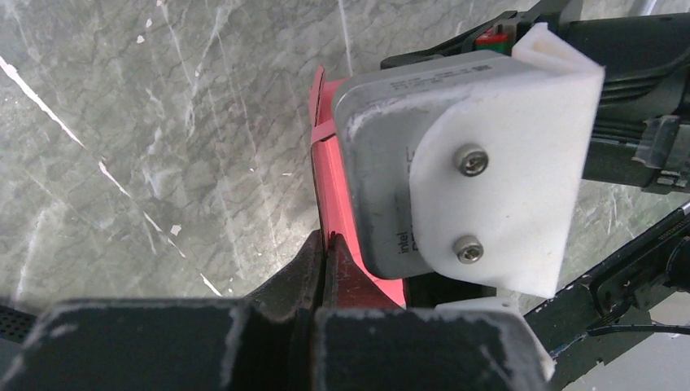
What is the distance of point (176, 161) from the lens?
0.23 m

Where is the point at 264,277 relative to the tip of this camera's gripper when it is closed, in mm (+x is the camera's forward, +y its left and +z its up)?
(119, 55, -43)

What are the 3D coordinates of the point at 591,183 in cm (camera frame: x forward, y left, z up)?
(31.1, -22.1, 1.2)

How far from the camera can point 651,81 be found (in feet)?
0.33

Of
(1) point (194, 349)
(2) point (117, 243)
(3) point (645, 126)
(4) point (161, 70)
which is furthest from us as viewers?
(2) point (117, 243)

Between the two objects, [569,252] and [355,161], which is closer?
[355,161]

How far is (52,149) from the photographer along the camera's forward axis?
21.4 centimetres

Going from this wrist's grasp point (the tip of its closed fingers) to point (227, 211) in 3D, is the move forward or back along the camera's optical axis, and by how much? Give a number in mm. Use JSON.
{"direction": "forward", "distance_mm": 99}

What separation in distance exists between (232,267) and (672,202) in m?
0.41

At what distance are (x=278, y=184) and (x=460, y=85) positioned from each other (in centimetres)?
20.4

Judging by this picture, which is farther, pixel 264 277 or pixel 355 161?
pixel 264 277

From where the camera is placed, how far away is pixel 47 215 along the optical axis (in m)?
0.22

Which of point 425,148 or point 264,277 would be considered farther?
point 264,277

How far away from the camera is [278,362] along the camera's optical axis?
0.05m

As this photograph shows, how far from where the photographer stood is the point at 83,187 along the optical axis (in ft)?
0.73

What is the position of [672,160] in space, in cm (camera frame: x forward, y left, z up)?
(10.4, -9.8, 1.1)

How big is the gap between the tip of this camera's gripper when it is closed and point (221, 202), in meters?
0.13

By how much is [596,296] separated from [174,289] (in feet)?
1.25

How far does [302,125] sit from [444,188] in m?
0.19

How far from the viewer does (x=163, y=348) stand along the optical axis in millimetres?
31

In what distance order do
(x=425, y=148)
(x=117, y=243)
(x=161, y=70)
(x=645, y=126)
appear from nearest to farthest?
1. (x=425, y=148)
2. (x=645, y=126)
3. (x=161, y=70)
4. (x=117, y=243)

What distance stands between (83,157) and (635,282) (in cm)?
48.3

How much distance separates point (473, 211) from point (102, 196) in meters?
0.24

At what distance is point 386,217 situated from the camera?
69mm

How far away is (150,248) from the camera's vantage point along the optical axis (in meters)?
0.24

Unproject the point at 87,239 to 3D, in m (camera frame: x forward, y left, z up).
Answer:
(0.233, 0.172, -0.028)

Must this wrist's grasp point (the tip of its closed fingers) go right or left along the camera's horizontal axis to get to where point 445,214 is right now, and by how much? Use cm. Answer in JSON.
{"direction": "right", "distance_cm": 2.5}
